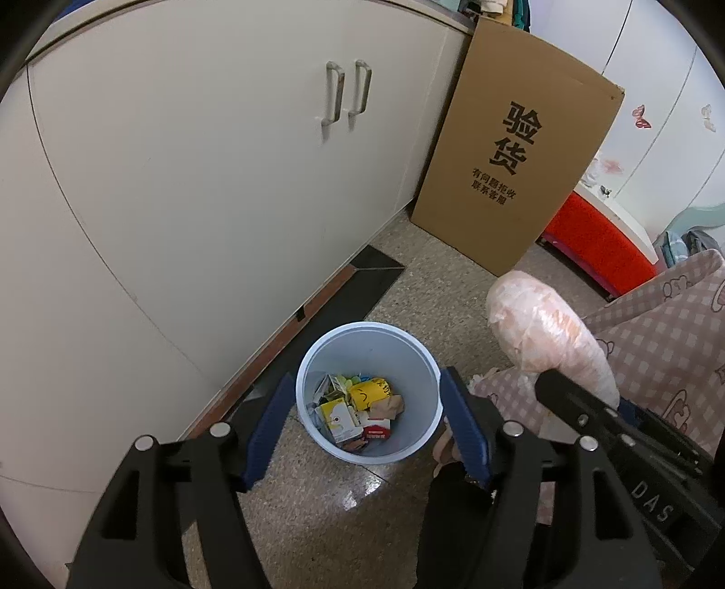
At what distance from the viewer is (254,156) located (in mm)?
290

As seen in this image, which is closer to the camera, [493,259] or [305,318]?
[305,318]

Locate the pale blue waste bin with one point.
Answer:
(410, 358)

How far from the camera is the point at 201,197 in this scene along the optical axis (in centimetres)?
25.9

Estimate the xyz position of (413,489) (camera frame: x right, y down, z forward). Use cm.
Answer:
(11.8, 45.8, 56.7)

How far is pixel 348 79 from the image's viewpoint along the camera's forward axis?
0.319m

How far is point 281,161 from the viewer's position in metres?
0.336

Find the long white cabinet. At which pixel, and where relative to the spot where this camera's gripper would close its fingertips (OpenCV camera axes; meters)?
[181, 181], offset (-0.189, -0.159, 0.092)

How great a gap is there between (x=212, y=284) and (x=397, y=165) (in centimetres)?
56.9

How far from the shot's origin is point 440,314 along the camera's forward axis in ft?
2.784

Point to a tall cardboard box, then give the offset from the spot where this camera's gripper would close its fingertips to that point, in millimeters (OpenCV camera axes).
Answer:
(517, 154), offset (442, -464, 507)

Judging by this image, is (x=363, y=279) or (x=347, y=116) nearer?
(x=347, y=116)

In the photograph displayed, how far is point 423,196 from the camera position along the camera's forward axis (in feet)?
3.085

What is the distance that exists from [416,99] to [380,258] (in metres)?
0.531

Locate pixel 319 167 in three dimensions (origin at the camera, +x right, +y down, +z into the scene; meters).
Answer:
(-0.075, -0.225, 0.422)

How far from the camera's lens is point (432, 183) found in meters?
0.882

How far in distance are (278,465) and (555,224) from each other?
1.367 metres

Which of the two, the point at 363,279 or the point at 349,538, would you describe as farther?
the point at 363,279

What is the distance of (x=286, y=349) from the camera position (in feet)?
2.368

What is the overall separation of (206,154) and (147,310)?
19.9 cm
